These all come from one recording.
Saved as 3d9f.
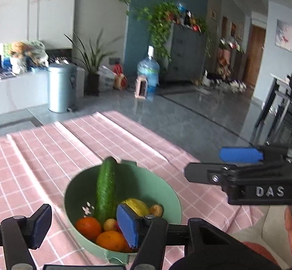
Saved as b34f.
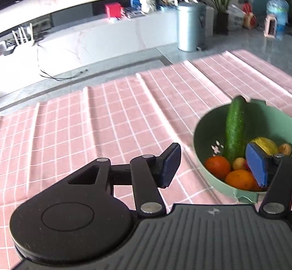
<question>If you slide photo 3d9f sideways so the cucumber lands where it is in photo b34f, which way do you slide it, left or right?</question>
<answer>right</answer>
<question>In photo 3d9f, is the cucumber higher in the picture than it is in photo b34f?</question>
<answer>no</answer>
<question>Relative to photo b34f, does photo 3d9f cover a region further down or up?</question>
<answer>up</answer>
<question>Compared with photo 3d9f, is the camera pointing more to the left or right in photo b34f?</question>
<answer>left</answer>
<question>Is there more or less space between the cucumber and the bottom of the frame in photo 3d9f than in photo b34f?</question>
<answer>less</answer>
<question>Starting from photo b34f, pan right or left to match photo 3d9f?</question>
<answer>right</answer>
